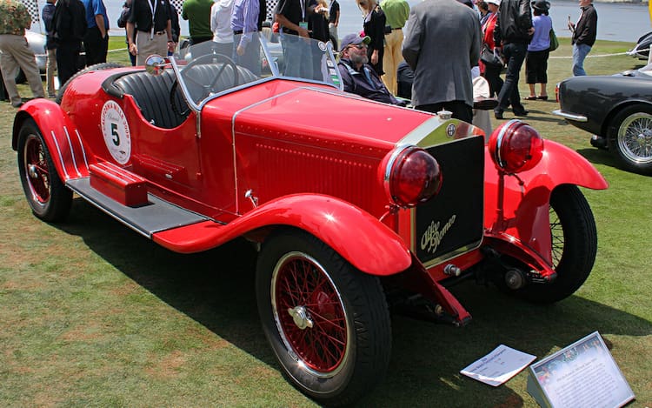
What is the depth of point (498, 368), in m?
3.180
